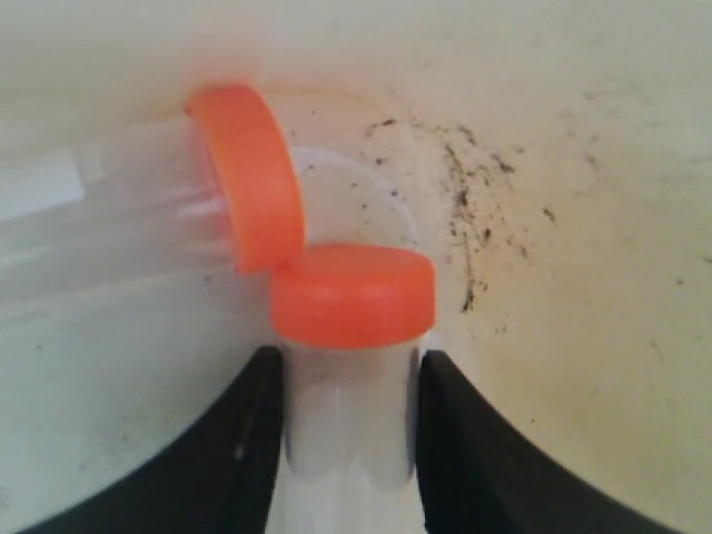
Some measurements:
What's the depth of the orange cap at pixel (353, 294) in this frame (m)? Digits only.
Answer: 0.094
What's the distance to the surface at (39, 128) from the camera position (m)? Digits only.
Answer: 0.101
What is the depth value of the surface at (61, 211) (m)? Digits only.
Answer: 0.109
distance the surface at (524, 336) and the orange cap at pixel (353, 294)
Give it in m. Digits only.
Answer: 0.051
So which is further, the surface at (632, 319) or the surface at (524, 336)?
Answer: surface at (524, 336)
